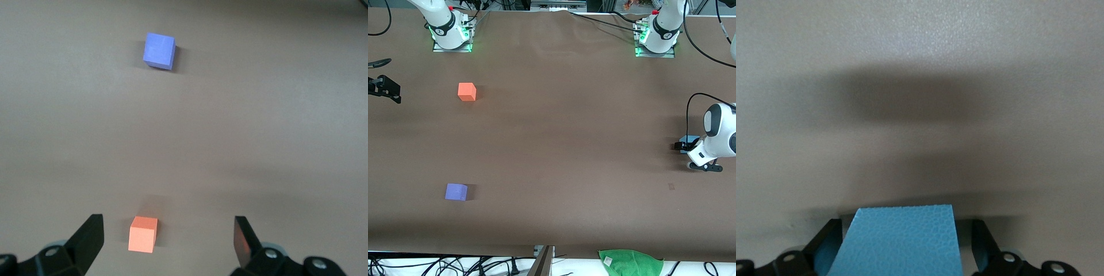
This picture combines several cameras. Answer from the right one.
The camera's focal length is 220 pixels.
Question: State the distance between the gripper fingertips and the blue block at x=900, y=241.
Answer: about 0.047 meters

